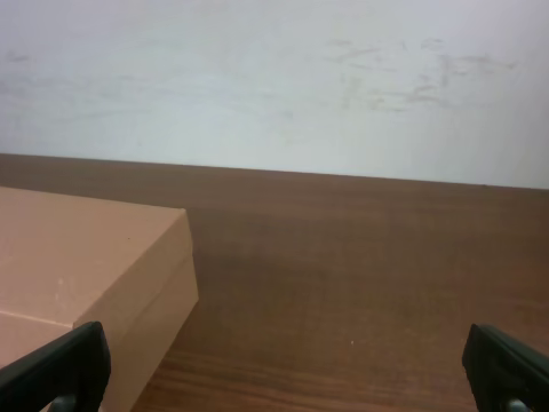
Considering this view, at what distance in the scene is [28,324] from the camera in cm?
20.5

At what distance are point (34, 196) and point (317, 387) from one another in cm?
28.9

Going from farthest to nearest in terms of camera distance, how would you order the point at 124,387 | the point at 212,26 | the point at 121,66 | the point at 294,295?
the point at 121,66
the point at 212,26
the point at 294,295
the point at 124,387

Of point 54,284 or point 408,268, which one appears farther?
point 408,268

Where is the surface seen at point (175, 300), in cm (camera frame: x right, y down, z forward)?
(-8.2, 7.8, 31.2)

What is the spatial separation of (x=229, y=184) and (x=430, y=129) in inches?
12.70

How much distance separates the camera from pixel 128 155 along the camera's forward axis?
676 mm

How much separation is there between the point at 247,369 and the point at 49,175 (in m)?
0.516

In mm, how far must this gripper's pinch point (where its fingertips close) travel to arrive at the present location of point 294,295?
273

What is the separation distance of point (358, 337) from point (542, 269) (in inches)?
9.41

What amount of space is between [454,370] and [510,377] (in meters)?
0.248

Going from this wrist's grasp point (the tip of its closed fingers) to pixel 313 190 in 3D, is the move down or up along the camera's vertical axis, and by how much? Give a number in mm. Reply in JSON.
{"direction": "up", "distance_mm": 58}

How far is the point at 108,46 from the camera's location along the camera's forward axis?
0.589 metres

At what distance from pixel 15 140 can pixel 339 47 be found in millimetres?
609

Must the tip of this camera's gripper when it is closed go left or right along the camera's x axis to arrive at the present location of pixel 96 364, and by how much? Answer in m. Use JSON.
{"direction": "left", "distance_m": 0.046}

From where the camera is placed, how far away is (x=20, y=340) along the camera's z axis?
0.702 ft

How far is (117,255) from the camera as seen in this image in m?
0.253

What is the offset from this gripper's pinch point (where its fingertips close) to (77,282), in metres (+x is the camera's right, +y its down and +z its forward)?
(-0.123, 0.012, 0.134)

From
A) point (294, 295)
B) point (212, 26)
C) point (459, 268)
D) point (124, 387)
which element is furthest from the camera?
point (212, 26)

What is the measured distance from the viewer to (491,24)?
0.480m

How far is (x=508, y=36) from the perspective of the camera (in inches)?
18.97

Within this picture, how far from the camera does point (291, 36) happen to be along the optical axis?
53.3 centimetres

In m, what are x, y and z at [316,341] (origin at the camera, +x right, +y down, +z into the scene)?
(0.036, 0.114, 0.312)

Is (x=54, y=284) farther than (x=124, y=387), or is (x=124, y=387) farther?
(x=124, y=387)

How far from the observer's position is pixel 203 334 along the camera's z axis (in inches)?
12.62

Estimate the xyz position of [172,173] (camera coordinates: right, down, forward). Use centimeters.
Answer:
(-17.0, -5.5, 62.8)

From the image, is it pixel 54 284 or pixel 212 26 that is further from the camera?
pixel 212 26
